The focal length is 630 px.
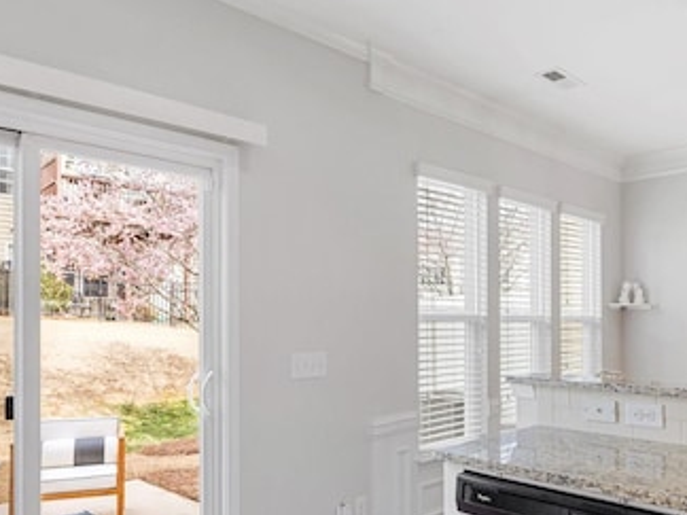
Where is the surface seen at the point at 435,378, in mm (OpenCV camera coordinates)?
(568, 748, 3769)

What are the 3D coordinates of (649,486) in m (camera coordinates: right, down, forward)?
(0.81, 0.60, 1.57)

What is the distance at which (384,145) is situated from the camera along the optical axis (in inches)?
140

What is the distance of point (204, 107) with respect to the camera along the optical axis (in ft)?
9.04

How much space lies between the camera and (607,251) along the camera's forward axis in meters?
5.49

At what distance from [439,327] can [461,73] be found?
4.97ft

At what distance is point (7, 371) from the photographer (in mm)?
2256

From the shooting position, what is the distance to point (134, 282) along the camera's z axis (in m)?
2.62

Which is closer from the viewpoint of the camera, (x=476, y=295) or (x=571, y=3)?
(x=571, y=3)

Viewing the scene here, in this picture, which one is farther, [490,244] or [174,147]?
[490,244]

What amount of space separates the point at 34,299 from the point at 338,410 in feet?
4.94

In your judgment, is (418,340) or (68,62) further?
(418,340)

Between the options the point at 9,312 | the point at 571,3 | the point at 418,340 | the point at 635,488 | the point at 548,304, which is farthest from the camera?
the point at 548,304

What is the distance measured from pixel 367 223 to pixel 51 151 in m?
1.58

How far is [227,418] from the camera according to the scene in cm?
270

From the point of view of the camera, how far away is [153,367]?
2.63 m

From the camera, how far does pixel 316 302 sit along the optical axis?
3.10 meters

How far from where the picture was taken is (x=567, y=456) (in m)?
1.90

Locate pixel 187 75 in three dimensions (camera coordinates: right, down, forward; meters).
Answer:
(-0.64, -0.74, 2.73)

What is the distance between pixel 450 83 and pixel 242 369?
222cm

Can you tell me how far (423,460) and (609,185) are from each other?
11.0ft

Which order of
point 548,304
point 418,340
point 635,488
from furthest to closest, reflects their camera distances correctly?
point 548,304 → point 418,340 → point 635,488

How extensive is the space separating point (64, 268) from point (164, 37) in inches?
40.1
